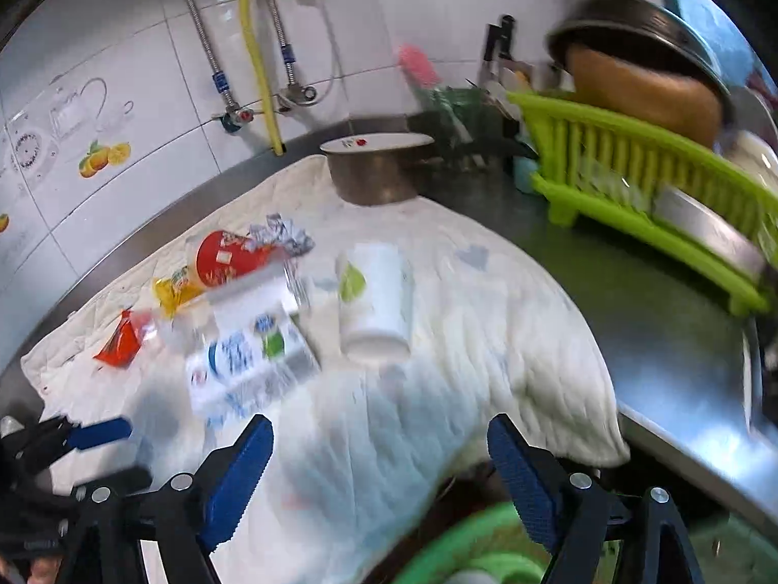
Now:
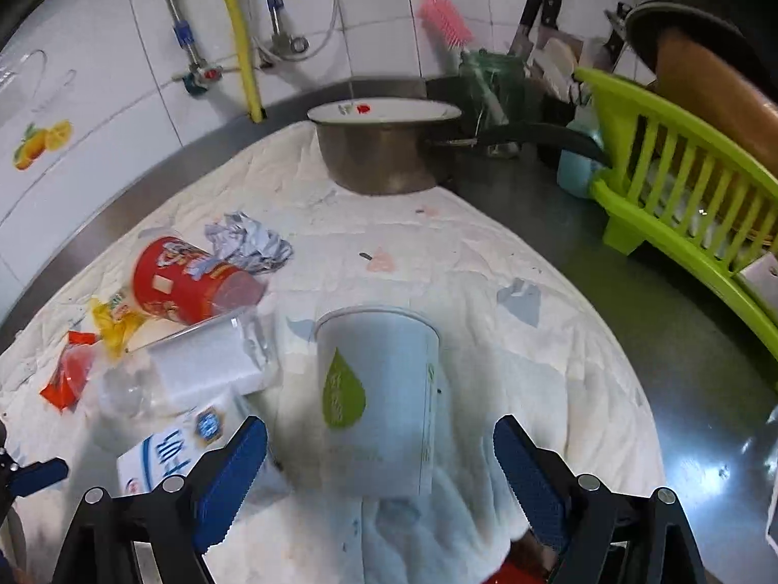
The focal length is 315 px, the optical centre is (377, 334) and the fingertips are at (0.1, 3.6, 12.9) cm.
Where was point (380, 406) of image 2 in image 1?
[374, 286]
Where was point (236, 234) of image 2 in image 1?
[276, 227]
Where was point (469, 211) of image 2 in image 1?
[441, 209]
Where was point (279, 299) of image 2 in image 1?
[307, 271]
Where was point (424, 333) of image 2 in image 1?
[400, 255]
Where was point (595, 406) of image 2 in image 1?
[529, 309]
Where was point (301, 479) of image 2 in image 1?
[325, 365]
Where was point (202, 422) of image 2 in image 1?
[258, 323]
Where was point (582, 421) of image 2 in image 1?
[519, 318]
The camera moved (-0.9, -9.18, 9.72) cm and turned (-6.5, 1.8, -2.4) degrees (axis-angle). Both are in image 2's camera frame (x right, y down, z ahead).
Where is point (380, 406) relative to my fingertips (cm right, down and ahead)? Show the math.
Match in image 1: (374, 286)
Lens distortion: small
Corrected for the turn = (374, 286) rotated by (6.5, -1.8, 2.4) degrees = (367, 248)
Parallax in y = 248 − 406 = -158 px
Pixels from centre = 248 − 334 = -86 px
Depth = (focal length × move down − pixels from centre × move ahead) / parallax = (315 × (-9.18) − (-86) × 9.72) / (-158) = (-2891.7 − (-835.92)) / (-158) = -2055.78 / (-158) = 13.0 cm
Right of the camera = (x − centre x) × depth / focal length = (380 − 377) × 13.0 / 315 = 0.1 cm
Down from the camera = (y − centre y) × depth / focal length = (406 − 334) × 13.0 / 315 = 3.0 cm
From the fingertips = (right, down, depth) − fingertips = (0.1, 3.0, 13.0) − (0.1, 3.6, 12.9) = (0.0, -0.6, 0.1) cm
Between the fingers? yes
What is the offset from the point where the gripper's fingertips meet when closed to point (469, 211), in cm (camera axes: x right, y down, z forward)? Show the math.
Match in image 1: (441, 209)
Lens distortion: small
Corrected for the turn = (441, 209) rotated by (6.5, -1.8, 2.4) degrees = (440, 169)
Parallax in y = 169 − 211 = -42 px
Pixels from centre = 169 − 334 = -165 px
Depth = (focal length × move down − pixels from centre × move ahead) / parallax = (315 × (-9.18) − (-165) × 9.72) / (-42) = (-2891.7 − (-1603.8)) / (-42) = -1287.9 / (-42) = 30.7 cm
Right of the camera ≈ 9.8 cm
Down from the camera ≈ -13.1 cm
From the fingertips = (right, down, depth) − fingertips = (9.8, -13.1, 30.7) − (0.1, 3.6, 12.9) = (9.7, -16.7, 17.8) cm
Between the fingers? no
